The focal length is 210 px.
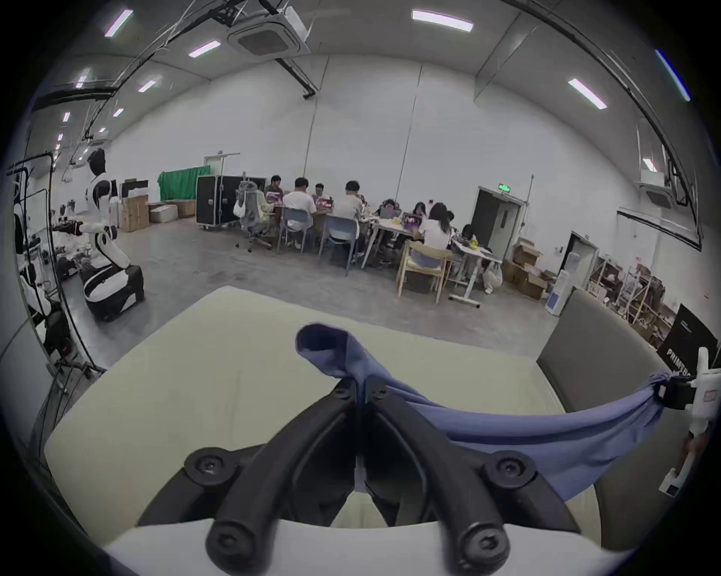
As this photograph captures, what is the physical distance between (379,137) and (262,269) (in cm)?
439.5

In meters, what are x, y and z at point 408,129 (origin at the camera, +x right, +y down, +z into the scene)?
(1.208, -4.017, 4.309)

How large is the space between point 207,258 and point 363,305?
2.469m

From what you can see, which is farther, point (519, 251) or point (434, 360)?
point (519, 251)

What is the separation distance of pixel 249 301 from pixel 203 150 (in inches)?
314.34

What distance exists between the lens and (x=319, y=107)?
431.1 cm

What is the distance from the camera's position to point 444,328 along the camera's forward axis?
214.0 centimetres

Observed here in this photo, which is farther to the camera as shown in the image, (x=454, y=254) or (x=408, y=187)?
(x=408, y=187)

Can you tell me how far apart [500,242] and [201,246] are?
7460 mm

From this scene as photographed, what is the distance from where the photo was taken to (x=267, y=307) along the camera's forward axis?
105.8 centimetres

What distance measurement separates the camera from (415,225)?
295.5 centimetres

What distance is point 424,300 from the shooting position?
2710 millimetres

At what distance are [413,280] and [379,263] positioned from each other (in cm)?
74.7

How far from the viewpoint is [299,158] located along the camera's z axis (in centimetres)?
499.5

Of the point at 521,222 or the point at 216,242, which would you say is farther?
the point at 521,222

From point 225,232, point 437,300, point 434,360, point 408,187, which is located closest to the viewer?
point 434,360

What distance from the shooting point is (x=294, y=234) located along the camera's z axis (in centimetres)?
368.2

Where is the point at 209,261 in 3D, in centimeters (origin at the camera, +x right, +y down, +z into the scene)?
(-221.3, -40.2, 260.5)

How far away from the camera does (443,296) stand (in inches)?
115.06

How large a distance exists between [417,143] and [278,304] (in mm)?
5342

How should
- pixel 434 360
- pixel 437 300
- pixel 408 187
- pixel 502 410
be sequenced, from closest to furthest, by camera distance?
pixel 502 410
pixel 434 360
pixel 437 300
pixel 408 187

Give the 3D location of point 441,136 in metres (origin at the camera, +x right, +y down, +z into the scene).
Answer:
(2.029, -3.864, 4.246)

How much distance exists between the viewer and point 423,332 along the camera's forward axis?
6.608ft
